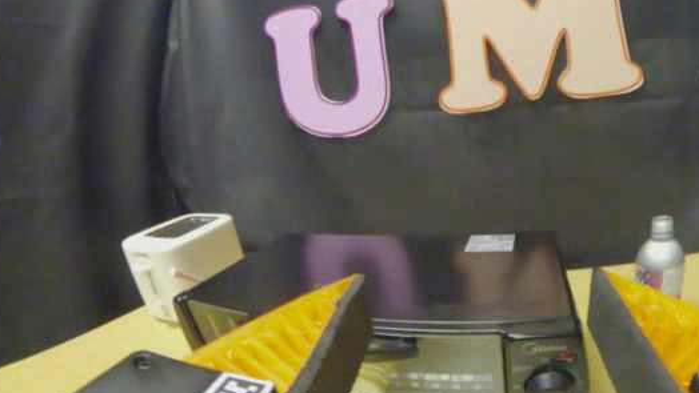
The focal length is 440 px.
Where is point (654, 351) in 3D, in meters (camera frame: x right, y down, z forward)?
(0.067, 0.048, 0.081)

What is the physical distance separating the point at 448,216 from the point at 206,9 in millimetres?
812

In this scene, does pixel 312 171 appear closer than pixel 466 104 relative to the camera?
No

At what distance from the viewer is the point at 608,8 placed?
0.550 metres

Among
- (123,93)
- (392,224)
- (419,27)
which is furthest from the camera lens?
(123,93)

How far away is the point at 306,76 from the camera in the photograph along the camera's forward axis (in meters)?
0.872

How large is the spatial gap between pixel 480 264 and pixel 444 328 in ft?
0.384

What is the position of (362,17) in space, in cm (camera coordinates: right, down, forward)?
(1.0, -38.3, 76.7)

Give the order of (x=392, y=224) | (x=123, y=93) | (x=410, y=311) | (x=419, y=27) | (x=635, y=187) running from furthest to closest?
(x=123, y=93) > (x=392, y=224) > (x=419, y=27) > (x=635, y=187) > (x=410, y=311)

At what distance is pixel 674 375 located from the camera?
71 mm

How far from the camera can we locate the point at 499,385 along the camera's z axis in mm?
291

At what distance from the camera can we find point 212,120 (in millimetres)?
1036

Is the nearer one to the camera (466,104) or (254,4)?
(466,104)

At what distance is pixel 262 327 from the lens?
12.2 centimetres

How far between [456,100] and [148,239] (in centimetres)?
61.8

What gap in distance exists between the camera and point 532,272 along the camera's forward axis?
35.3cm

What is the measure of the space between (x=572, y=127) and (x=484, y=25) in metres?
0.253

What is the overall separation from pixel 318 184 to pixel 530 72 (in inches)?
20.05

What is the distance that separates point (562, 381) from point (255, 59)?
0.907m

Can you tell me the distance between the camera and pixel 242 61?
37.36 inches

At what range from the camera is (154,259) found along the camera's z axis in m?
0.637

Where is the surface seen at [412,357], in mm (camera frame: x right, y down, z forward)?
(37, 139, 304)

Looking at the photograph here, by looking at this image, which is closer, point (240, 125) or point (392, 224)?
point (392, 224)
